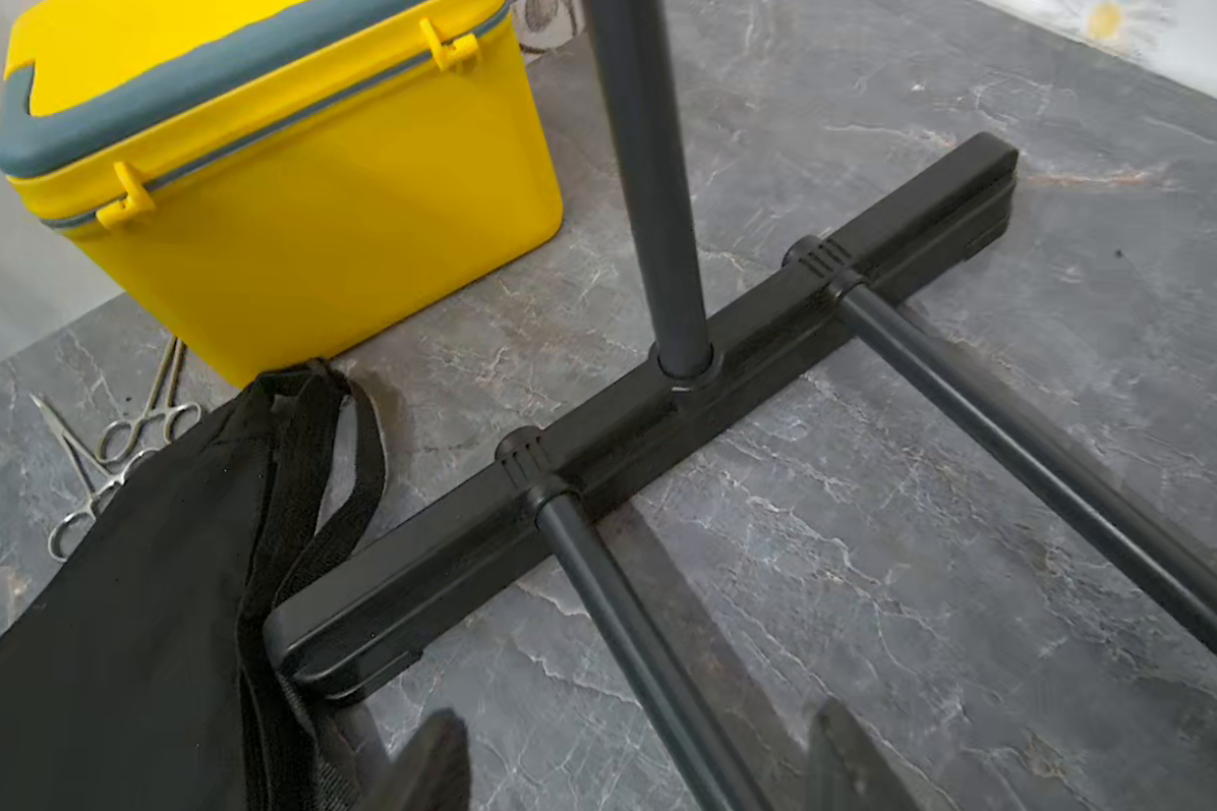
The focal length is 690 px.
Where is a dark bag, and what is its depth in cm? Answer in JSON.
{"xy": [122, 786], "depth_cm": 25.3}
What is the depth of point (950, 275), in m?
0.350
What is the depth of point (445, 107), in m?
0.322
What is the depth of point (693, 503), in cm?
30.0
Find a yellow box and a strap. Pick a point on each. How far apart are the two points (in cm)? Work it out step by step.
Yellow box: at (272, 124), depth ~ 28.9 cm
Strap: at (298, 553), depth ~ 30.8 cm
Difference in the image plane ~ 17.3 cm
Depth difference = 30.8 - 28.9 = 1.9 cm
Total distance = sqrt(difference in the image plane**2 + depth difference**2) = sqrt(17.3**2 + 1.9**2) = 17.4 cm
